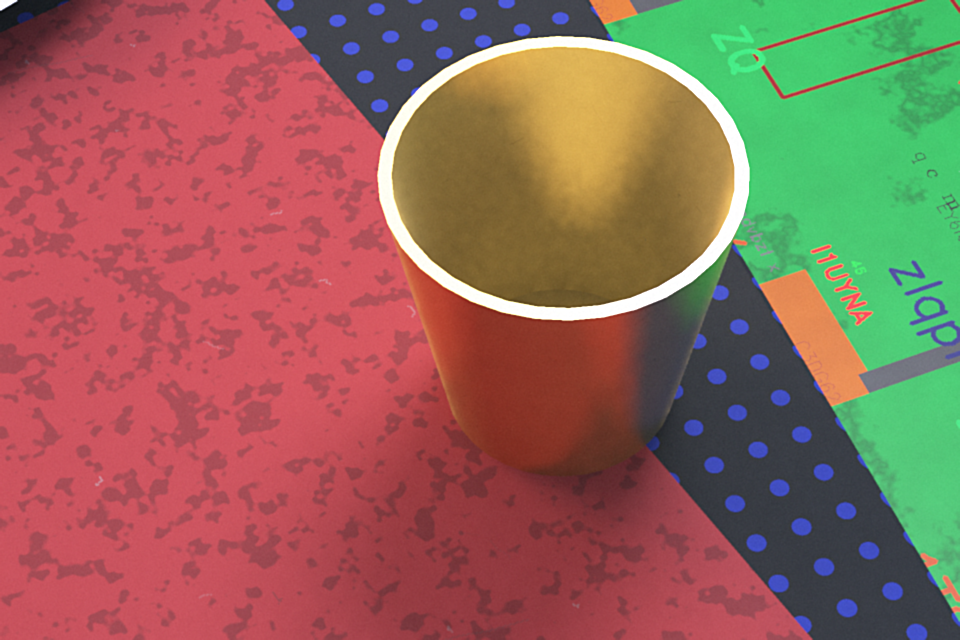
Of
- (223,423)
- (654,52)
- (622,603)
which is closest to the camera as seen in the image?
(622,603)

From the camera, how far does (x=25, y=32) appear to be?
662mm

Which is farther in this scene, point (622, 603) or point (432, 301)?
point (622, 603)

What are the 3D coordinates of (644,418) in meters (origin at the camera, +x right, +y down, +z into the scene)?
(0.042, 0.025, 0.548)

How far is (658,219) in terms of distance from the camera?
22.05 inches

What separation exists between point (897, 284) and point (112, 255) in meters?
0.97

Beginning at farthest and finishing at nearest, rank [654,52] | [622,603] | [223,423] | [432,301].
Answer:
[654,52] → [223,423] → [622,603] → [432,301]

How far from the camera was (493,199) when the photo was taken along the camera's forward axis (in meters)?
0.56

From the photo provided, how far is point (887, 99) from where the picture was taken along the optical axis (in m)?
1.60

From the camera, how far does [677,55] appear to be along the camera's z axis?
1.64m

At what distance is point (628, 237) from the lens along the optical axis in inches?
22.53

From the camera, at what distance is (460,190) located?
554 mm

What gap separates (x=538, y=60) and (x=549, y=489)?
111 mm

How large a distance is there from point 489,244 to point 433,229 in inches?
1.13

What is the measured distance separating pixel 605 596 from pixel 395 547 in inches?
2.16

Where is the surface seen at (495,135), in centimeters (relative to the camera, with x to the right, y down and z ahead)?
(0.4, -4.7, 55.1)

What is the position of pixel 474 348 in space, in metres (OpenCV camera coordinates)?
(-0.001, 0.007, 0.512)

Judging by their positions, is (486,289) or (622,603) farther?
(486,289)

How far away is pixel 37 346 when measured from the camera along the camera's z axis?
59.1 centimetres

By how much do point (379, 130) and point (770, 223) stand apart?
0.93m

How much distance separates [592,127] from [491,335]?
7.8 centimetres

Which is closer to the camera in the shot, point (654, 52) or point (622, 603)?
point (622, 603)

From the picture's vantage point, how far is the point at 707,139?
20.76 inches
